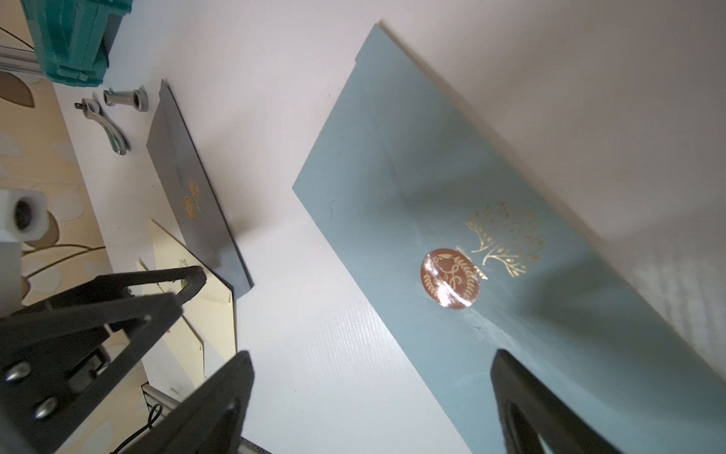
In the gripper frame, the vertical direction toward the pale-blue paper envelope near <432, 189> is up.
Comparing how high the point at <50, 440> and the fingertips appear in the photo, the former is lower.
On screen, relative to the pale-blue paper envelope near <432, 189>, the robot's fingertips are lower.
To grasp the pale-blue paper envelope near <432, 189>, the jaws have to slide right.
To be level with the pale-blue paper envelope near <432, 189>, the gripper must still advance 5.9 centimeters.
